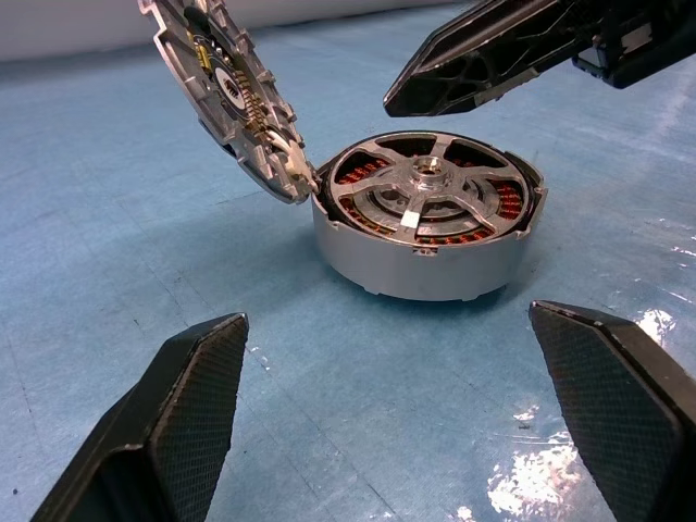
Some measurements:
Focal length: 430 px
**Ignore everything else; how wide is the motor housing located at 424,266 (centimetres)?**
Around 8.1 centimetres.

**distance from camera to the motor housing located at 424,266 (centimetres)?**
Around 14.6 centimetres.

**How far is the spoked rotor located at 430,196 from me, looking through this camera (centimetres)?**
Around 16.4 centimetres.

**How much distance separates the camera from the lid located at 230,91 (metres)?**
Around 0.145 metres.

